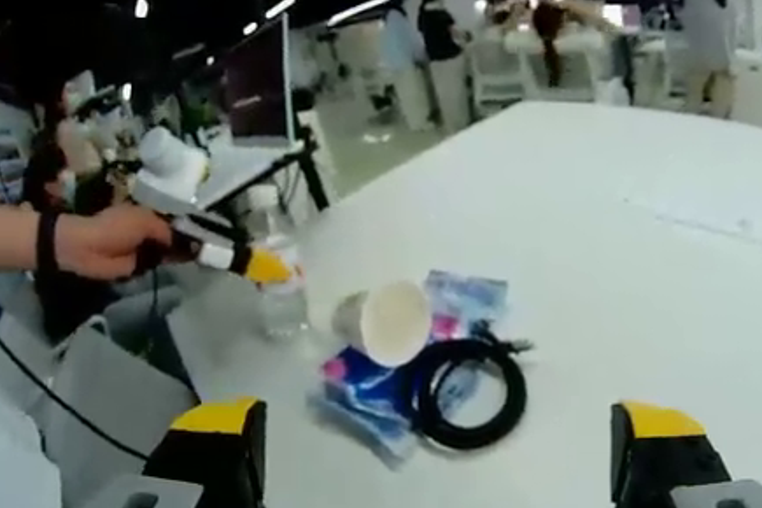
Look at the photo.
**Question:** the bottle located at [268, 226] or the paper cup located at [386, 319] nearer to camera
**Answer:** paper cup

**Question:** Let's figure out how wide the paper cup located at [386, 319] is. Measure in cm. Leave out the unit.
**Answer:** 7.4

